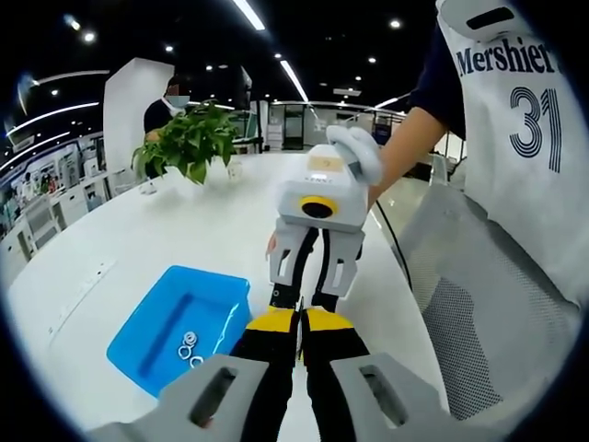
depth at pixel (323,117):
539 cm
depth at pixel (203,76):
301 cm
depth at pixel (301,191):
13 cm
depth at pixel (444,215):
28 cm
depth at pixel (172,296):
21 cm
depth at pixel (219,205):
56 cm
